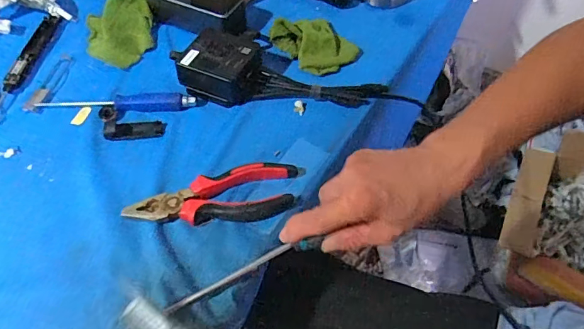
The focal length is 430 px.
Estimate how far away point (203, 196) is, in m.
0.41
